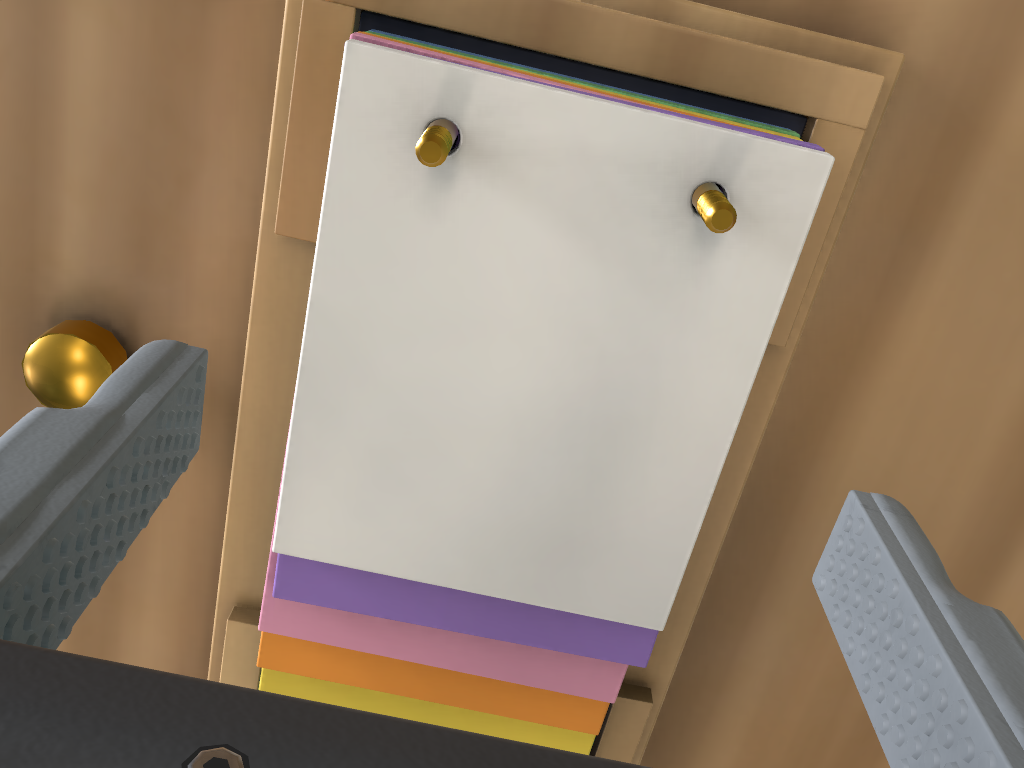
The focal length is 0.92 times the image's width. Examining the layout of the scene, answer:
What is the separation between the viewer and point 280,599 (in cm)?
25.0

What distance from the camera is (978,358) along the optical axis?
0.851ft

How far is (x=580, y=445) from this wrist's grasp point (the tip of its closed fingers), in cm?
5.5

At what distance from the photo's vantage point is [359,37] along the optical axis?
0.631 feet

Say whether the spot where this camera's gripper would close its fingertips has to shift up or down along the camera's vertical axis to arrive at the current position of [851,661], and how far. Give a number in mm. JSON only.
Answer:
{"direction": "down", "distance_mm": 29}

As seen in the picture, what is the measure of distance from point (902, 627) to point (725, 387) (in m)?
0.083

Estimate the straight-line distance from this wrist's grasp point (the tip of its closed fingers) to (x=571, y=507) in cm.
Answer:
6.3

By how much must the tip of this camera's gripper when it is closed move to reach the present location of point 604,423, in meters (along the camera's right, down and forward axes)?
(0.019, -0.006, 0.051)

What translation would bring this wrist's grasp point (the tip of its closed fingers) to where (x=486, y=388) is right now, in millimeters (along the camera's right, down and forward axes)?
(-8, -14, 48)

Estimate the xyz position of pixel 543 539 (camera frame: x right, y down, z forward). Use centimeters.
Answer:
(0.8, 3.8, 22.9)

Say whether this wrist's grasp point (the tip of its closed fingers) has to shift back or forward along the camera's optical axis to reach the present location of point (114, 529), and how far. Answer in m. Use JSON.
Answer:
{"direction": "back", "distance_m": 0.037}

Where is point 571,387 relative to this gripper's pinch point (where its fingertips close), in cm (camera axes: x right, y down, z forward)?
(1.1, -1.4, 4.8)

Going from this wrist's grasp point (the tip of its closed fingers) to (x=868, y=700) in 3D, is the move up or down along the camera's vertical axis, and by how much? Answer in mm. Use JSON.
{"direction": "down", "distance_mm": 33}

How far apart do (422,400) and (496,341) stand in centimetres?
2.2

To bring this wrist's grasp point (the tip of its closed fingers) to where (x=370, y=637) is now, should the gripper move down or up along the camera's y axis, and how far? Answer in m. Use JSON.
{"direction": "down", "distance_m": 0.054}

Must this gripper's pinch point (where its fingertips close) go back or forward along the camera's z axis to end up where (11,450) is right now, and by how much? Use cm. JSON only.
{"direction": "back", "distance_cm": 4.6}

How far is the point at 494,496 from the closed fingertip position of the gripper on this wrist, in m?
0.061

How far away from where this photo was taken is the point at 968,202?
0.794ft

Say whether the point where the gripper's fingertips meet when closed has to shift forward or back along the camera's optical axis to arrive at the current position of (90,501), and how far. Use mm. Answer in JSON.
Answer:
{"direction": "back", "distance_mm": 47}

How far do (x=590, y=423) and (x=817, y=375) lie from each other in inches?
3.27
